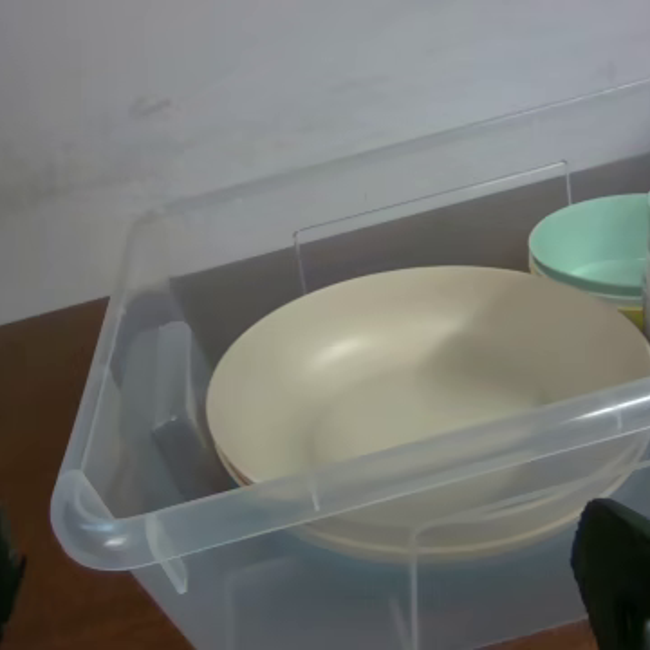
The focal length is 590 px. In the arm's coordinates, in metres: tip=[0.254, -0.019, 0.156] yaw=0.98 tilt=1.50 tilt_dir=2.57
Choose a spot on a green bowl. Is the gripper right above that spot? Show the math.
Green bowl: pixel (591, 237)
Going straight down, the gripper lands: below the image
Error right in the image ≈ 0.177 m
Error up in the image ≈ 0.313 m
Image right, in the arm's axes = (cos(yaw), sin(yaw)) = (cos(0.98), sin(0.98)) = (0.557, 0.830)
Image up, in the arm's axes = (-sin(yaw), cos(yaw)) = (-0.830, 0.557)
Move = error right * image right + error up * image up = 0.177 * (0.557, 0.830) + 0.313 * (-0.830, 0.557) = (-0.161, 0.321) m
Goal = tip + move = (0.254, -0.019) + (-0.161, 0.321) = (0.093, 0.302) m
Distance to move = sqrt((-0.161)^2 + 0.321^2) = 0.359 m
Lined up (within 0.02 m)? 0.359 >= 0.02, so no
